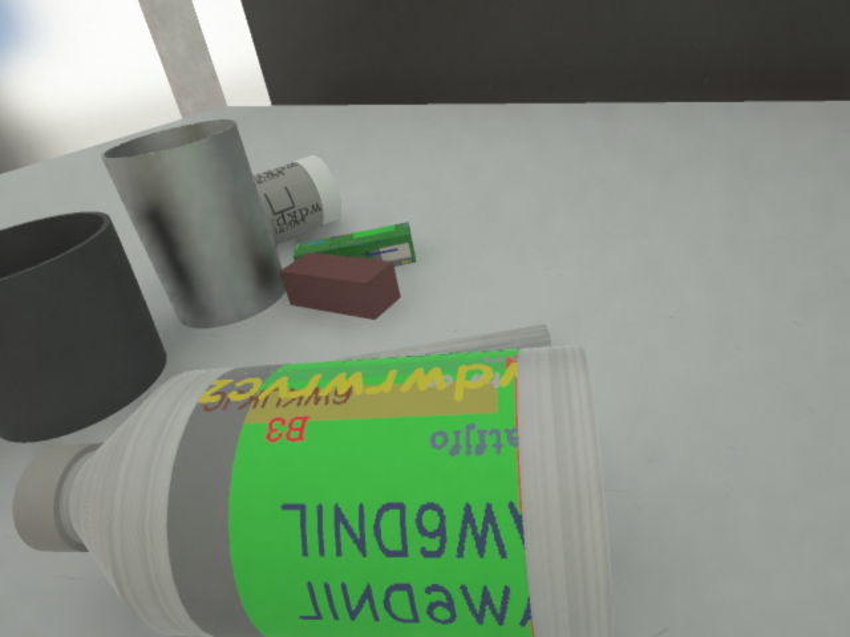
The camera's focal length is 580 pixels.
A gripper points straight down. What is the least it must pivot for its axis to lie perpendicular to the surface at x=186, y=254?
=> ~89°
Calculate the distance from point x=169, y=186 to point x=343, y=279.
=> ~94mm
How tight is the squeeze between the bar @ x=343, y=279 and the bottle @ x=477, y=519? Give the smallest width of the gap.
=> ~111mm
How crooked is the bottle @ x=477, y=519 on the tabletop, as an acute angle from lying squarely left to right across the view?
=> ~8°
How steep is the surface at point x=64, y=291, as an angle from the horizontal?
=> ~88°
